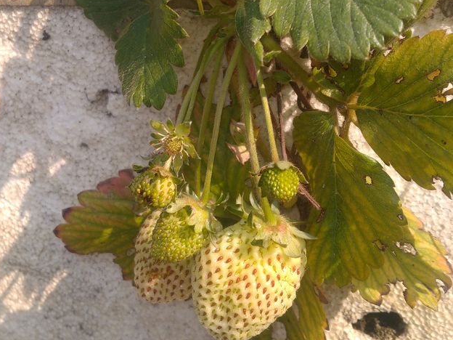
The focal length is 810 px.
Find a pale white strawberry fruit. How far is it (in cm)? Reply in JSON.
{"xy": [247, 280], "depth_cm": 25.0}
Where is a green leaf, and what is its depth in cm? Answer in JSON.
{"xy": [345, 203], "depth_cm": 27.1}
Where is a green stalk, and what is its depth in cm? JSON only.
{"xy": [218, 121], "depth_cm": 26.6}
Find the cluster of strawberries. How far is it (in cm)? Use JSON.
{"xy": [218, 254], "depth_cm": 25.2}
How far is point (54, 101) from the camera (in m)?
0.336
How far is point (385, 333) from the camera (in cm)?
31.9
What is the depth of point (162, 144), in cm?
26.0
